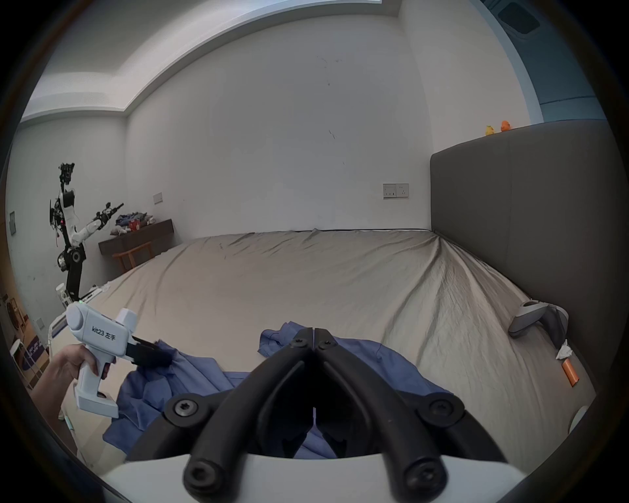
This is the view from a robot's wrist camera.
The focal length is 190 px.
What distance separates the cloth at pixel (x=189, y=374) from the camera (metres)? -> 0.235 metres.
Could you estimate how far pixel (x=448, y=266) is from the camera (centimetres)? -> 56.8 centimetres.
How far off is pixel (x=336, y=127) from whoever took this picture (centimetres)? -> 103.0 centimetres.
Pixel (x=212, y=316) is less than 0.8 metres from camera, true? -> Yes.
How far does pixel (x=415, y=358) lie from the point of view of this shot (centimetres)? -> 26.9 centimetres.
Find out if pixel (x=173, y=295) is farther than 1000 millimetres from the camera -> No.
